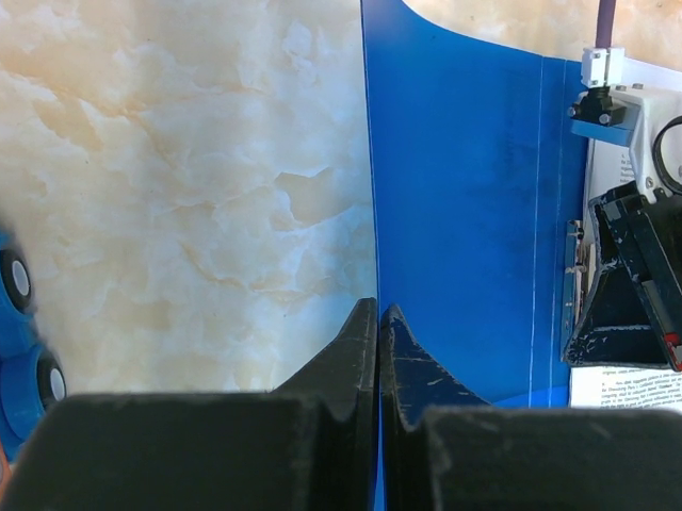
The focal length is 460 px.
what depth is the spot at column 192, row 27 at
0.220 metres
How far is the spot at column 450, row 39 from me, looking through this camera?
0.263 metres
Of the two, the spot at column 552, row 136 and the spot at column 590, row 81, which one is farther back?
the spot at column 552, row 136
